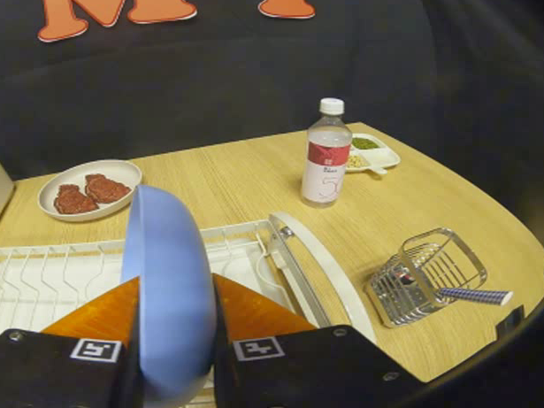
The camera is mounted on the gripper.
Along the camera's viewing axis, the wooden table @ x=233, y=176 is 50.7 cm out.
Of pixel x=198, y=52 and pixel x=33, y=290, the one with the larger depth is pixel x=198, y=52.
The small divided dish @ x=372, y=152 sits 54.9 cm from the camera.
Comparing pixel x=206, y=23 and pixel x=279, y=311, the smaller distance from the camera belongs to pixel x=279, y=311.
